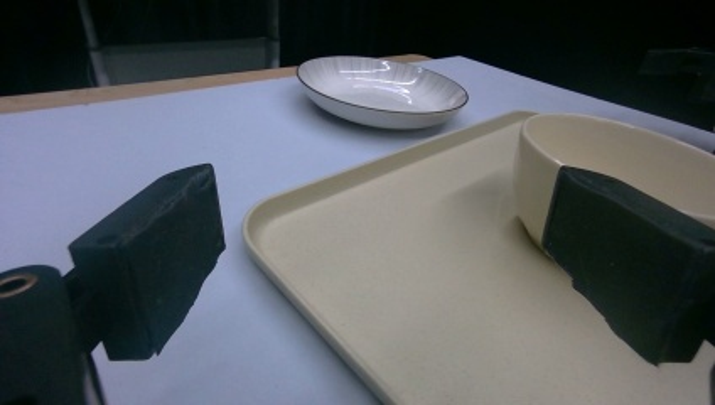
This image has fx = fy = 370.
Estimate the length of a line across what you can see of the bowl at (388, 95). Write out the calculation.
Actual span ≈ 16.5 cm
Opposite edges: (301, 80), (460, 107)
Apparent span = sqrt((460 - 301)^2 + (107 - 80)^2) = 161 px
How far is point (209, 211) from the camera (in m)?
0.083
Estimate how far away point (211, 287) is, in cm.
17.5
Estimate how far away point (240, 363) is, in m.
0.146
